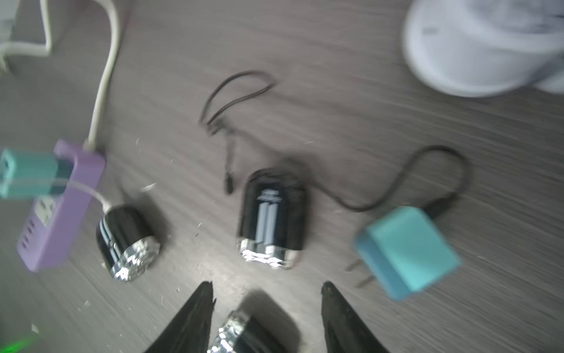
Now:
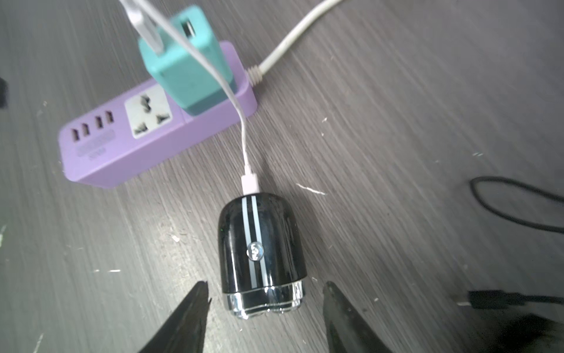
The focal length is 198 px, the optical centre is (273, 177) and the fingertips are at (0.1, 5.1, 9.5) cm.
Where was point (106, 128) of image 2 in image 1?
[33, 231]
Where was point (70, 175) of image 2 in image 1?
[30, 267]
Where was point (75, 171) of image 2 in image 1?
[32, 264]
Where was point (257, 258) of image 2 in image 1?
[112, 246]
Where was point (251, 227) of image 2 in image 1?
[105, 232]
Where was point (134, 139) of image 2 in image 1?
[45, 227]
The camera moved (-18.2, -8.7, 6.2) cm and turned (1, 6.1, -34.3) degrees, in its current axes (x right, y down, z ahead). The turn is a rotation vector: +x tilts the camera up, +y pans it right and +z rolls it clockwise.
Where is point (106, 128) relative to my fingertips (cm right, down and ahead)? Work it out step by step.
In image 1: (33, 231)
Lens distortion: small
Without the rotation = (33, 231) rotated by (-1, -6.1, 34.3) degrees = (-13, 69)
Parallax in x = -13 − 106 = -119 px
Pixels from centre = -13 − 273 = -286 px
Depth = (focal length × move right − pixels from centre × move ahead) / parallax = (198 × (-18.2) − (-286) × 6.2) / (-119) = (-3603.6 − (-1773.2)) / (-119) = -1830.4 / (-119) = 15.4 cm
Right of the camera ≈ -13.0 cm
Down from the camera ≈ -3.6 cm
From the fingertips = (right, down, depth) − fingertips = (-13.0, -3.6, 15.4) − (0.1, 5.1, 9.5) = (-13.1, -8.7, 5.9) cm
Between the fingers? no
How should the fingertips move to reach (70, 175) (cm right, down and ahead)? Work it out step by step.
In image 1: (30, 267)
Lens distortion: small
Without the rotation = (30, 267) rotated by (-1, -6.1, 34.3) degrees = (-43, 101)
Parallax in x = -43 − 70 = -113 px
Pixels from centre = -43 − 273 = -316 px
Depth = (focal length × move right − pixels from centre × move ahead) / parallax = (198 × (-18.2) − (-316) × 6.2) / (-113) = (-3603.6 − (-1959.2)) / (-113) = -1644.4 / (-113) = 14.6 cm
Right of the camera = (x − centre x) × depth / focal length = (70 − 273) × 14.6 / 198 = -15.0 cm
Down from the camera = (y − centre y) × depth / focal length = (175 − 177) × 14.6 / 198 = -0.1 cm
From the fingertips = (right, down, depth) − fingertips = (-15.0, -0.1, 14.6) − (0.1, 5.1, 9.5) = (-15.1, -5.2, 5.1) cm
Between the fingers? no
